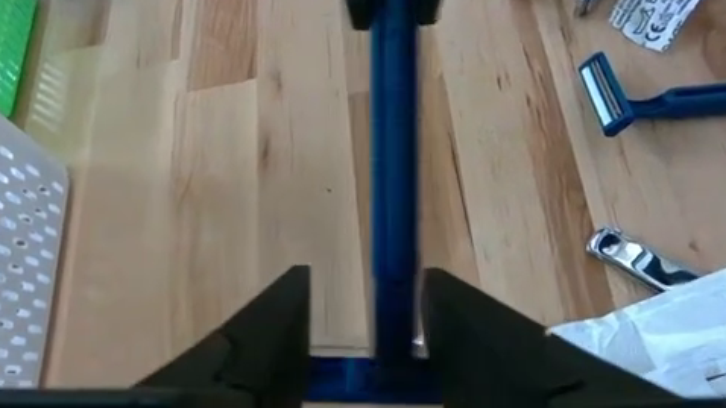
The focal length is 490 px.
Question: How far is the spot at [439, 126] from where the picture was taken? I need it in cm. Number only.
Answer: 21.5

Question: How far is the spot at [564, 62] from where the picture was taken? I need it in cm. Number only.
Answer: 21.7

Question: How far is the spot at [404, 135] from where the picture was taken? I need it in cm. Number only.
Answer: 9.4

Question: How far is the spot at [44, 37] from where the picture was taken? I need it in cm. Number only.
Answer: 27.8

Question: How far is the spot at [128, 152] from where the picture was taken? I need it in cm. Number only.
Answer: 23.6

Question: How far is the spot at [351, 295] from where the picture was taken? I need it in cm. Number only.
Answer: 19.3

